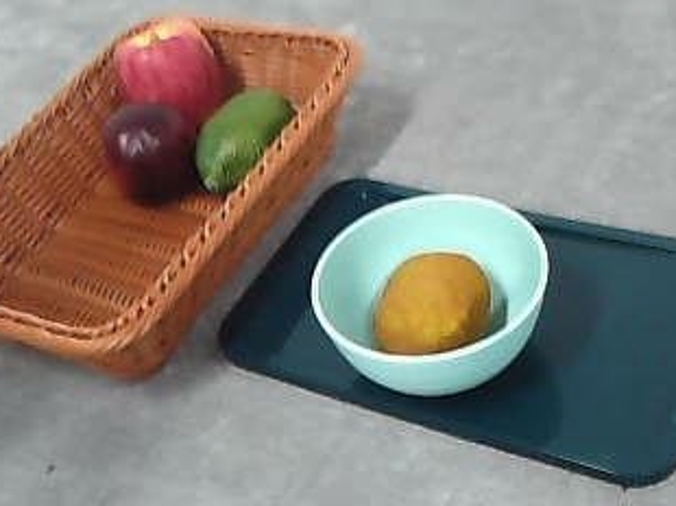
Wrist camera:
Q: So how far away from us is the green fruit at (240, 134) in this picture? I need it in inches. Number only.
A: 23.9
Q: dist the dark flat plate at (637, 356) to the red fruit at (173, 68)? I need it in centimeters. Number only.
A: 35.6
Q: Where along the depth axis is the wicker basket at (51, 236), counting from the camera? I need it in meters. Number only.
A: 0.650
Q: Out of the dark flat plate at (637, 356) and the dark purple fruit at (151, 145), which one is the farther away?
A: dark purple fruit
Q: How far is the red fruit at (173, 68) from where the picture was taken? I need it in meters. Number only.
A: 0.646
